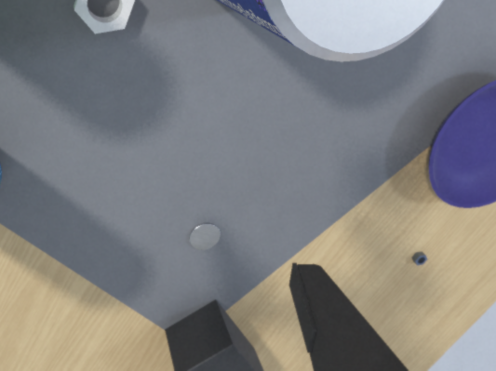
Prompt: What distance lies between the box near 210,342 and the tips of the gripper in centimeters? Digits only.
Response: 23.4

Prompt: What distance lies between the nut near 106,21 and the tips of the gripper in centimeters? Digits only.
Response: 15.5

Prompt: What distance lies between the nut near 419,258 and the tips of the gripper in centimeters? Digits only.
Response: 33.0

